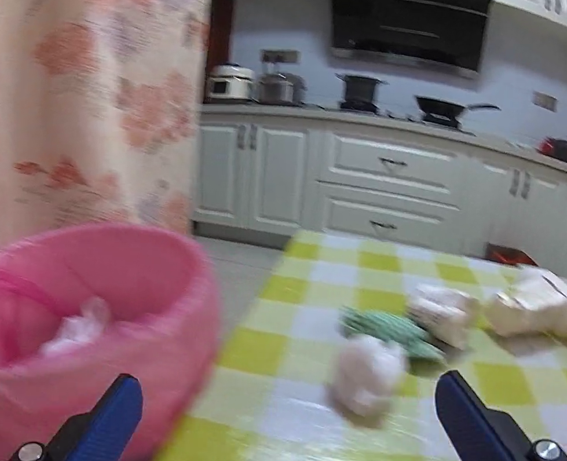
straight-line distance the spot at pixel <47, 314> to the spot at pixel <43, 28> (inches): 13
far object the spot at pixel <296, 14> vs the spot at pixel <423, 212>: spot at pixel <296, 14>
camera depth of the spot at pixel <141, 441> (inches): 7
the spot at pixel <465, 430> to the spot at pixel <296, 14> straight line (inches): 99
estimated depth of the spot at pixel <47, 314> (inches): 12
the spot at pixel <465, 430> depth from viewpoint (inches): 3
